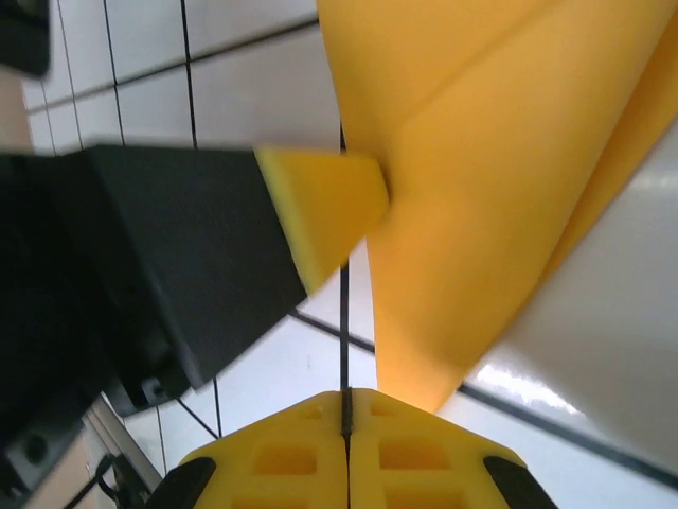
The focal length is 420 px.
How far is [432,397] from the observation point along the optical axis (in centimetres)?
12.1

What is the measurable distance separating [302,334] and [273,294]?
7.2cm

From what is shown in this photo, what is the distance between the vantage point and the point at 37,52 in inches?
4.32

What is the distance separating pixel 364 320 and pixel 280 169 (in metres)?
0.065

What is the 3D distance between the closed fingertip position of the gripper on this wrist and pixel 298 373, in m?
0.080

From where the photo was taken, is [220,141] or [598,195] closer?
[598,195]

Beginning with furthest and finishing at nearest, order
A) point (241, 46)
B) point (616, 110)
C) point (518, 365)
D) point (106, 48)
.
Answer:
1. point (106, 48)
2. point (241, 46)
3. point (518, 365)
4. point (616, 110)

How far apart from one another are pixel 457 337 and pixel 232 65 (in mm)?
132

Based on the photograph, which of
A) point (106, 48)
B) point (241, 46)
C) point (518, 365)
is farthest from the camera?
point (106, 48)

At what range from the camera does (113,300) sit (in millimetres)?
94

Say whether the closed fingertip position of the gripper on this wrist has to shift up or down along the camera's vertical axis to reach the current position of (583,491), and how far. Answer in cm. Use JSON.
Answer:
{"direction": "down", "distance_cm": 1.8}

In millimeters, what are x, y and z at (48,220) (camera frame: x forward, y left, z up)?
(88, 62, 8)

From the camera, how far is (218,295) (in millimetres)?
90

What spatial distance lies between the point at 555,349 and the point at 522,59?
63 millimetres

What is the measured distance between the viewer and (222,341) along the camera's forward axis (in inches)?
3.65

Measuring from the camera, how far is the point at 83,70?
0.977ft

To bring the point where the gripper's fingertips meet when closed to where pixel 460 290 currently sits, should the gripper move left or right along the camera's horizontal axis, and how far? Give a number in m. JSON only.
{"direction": "right", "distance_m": 0.029}

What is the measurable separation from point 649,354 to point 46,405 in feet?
0.395

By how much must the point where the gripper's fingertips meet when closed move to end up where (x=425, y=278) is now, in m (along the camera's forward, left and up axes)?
(0.022, -0.022, 0.029)

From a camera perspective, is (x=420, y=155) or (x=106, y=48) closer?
(x=420, y=155)

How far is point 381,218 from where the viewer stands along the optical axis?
0.122 m

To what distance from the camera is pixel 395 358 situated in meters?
0.129

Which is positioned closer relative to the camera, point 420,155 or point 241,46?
point 420,155

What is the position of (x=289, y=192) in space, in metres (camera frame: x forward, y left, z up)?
(0.089, 0.010, 0.014)

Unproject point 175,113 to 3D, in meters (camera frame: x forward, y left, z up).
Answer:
(0.206, 0.081, 0.072)

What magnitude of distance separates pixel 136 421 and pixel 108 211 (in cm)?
35.0

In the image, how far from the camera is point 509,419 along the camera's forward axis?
4.12 inches
